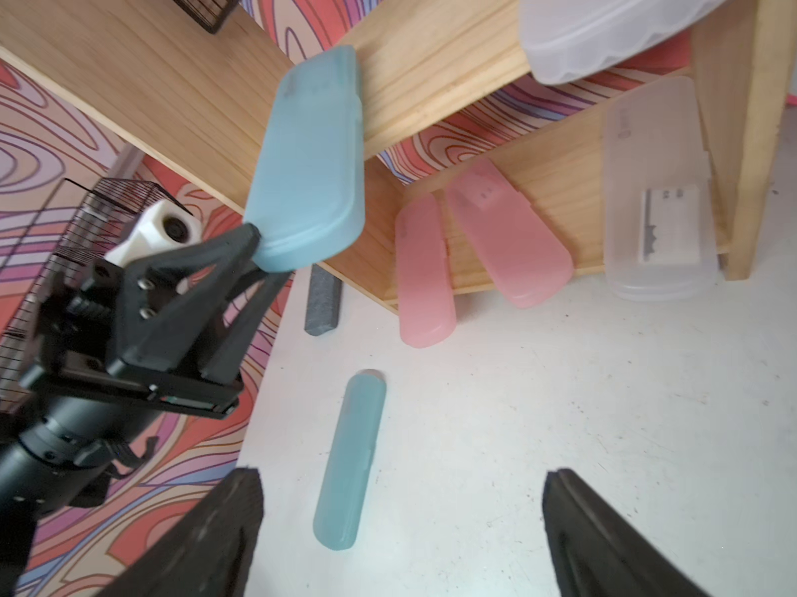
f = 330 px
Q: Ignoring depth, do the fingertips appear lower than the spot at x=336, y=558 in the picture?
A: No
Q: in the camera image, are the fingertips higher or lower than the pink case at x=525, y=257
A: Lower
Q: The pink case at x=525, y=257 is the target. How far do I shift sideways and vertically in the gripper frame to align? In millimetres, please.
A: Right 123 mm, then down 36 mm
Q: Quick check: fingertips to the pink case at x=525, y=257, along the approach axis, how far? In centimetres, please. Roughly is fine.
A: 28 cm
